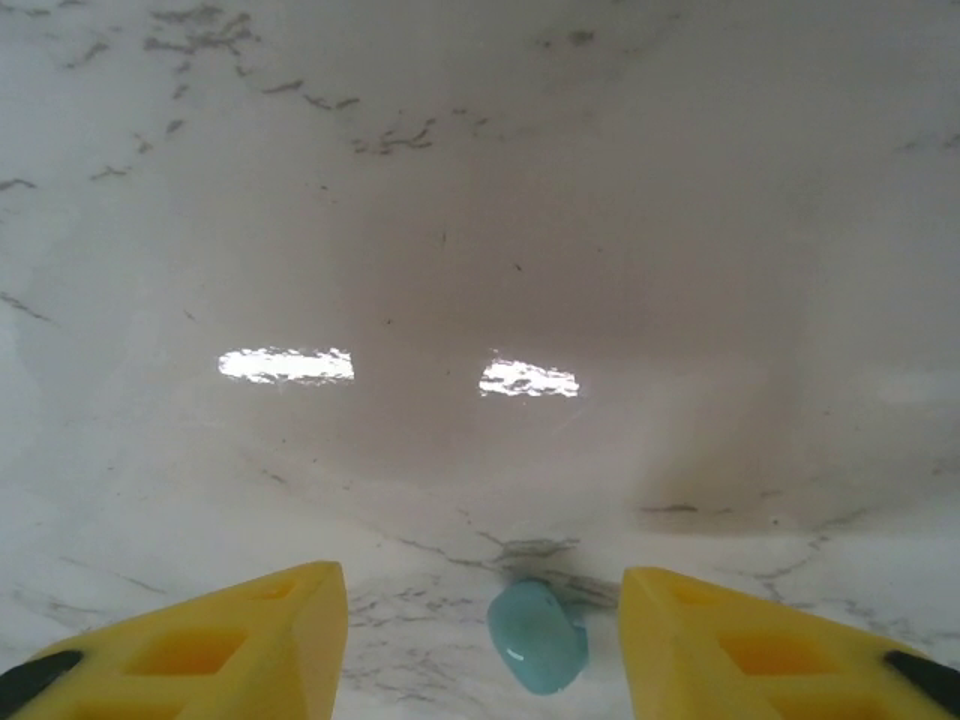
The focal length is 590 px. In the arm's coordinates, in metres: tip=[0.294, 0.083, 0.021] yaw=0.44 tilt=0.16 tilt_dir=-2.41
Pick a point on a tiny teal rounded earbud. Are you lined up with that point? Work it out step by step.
Tiny teal rounded earbud: at (536, 641)
Where the gripper would land: (495, 525)
Offset right in the picture ≈ 0.009 m
Offset up in the picture ≈ -0.019 m
Picture right, in the arm's axes = (cos(yaw), sin(yaw)) = (cos(0.44), sin(0.44)) = (0.905, 0.426)
Picture up, in the arm's axes = (-sin(yaw), cos(yaw)) = (-0.426, 0.905)
Move = offset right × picture right + offset up × picture up = 0.009 × (0.905, 0.426) + (-0.019) × (-0.426, 0.905) = (0.016, -0.013) m
Goal = tip + move = (0.294, 0.083) + (0.016, -0.013) = (0.310, 0.070) m
Distance to move = √(0.016² + (-0.013)²) = 0.021 m
Lined up (within 0.02 m)? 0.021 ≥ 0.02, so no
